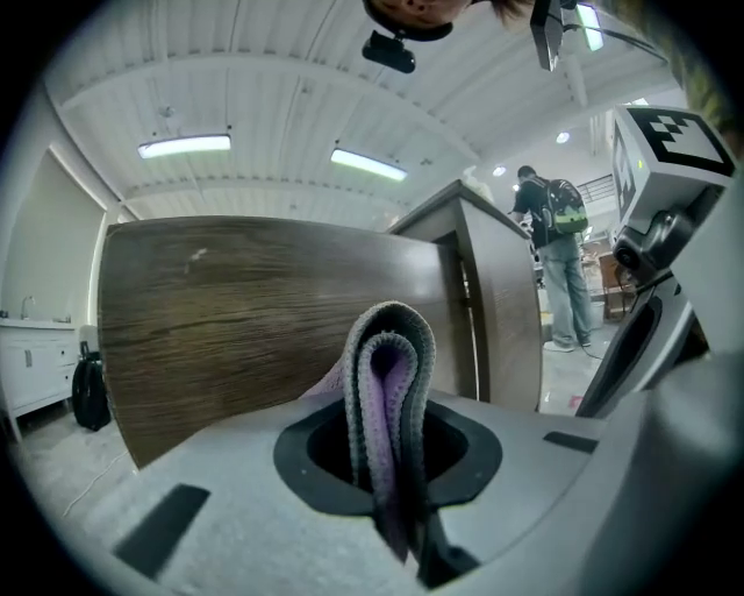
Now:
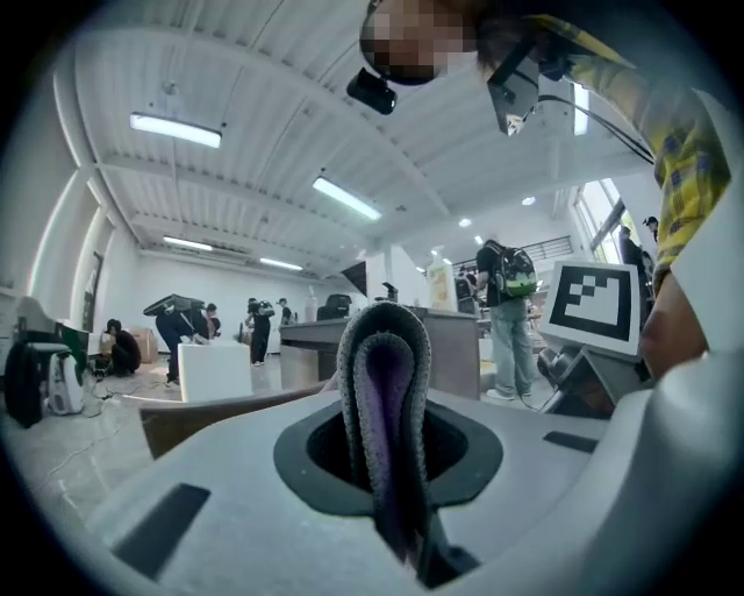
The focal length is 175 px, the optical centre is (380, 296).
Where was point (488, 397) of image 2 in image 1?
[546, 350]
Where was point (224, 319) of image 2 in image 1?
hidden
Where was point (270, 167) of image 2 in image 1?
[285, 153]
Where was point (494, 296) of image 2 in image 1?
[542, 235]
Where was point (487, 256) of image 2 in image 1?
[530, 193]
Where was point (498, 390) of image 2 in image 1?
[556, 341]
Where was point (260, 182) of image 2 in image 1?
[280, 170]
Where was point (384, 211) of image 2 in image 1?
[409, 169]
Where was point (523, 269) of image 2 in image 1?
[571, 203]
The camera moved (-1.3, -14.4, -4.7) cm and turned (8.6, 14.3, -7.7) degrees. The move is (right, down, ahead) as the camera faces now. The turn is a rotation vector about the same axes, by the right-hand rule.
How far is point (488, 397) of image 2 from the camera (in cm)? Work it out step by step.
Match in image 1: (546, 350)
Lens distortion: too large to triangulate
Depth by eye: about 140.7 cm
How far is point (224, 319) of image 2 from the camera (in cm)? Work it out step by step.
Match in image 1: hidden, so can't triangulate
Depth by eye: about 367.4 cm
